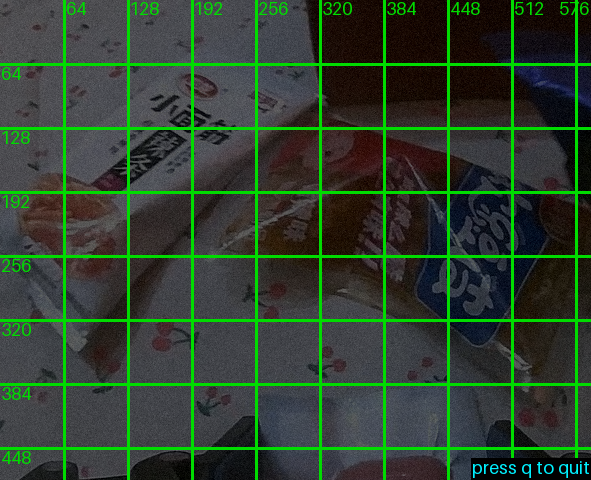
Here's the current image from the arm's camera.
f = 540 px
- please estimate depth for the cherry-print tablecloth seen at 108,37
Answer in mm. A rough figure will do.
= 283
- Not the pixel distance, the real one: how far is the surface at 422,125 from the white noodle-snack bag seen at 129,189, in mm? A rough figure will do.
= 119
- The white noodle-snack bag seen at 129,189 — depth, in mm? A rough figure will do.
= 194
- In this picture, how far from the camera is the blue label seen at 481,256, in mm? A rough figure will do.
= 164
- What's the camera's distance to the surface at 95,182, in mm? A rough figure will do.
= 197
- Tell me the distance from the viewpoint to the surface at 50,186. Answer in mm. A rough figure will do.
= 195
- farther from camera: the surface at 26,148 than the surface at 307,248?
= yes
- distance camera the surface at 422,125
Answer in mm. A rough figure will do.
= 219
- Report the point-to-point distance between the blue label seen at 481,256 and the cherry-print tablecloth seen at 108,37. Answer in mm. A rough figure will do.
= 238
